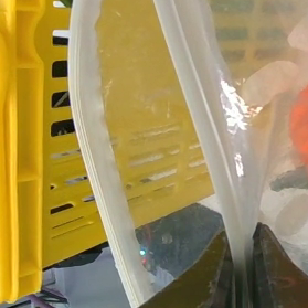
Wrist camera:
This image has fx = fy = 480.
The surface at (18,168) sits 28 centimeters from the camera.
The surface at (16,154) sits 28 centimeters from the camera.
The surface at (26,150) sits 28 centimeters from the camera.
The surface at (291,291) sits 9 centimeters from the camera.
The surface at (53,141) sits 29 centimeters from the camera.
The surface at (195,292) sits 9 centimeters from the camera.
